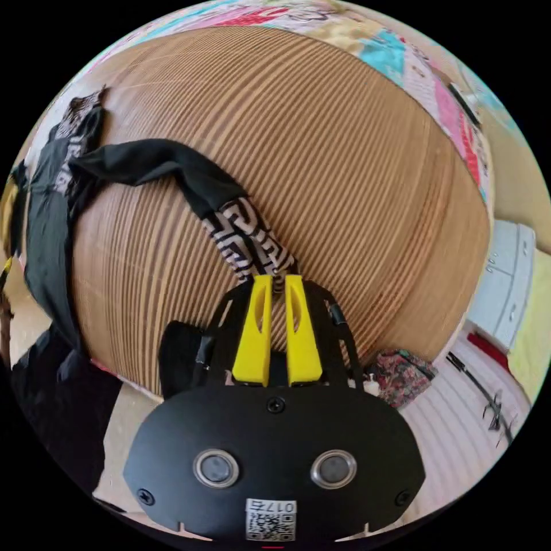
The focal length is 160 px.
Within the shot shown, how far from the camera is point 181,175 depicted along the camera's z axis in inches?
5.53
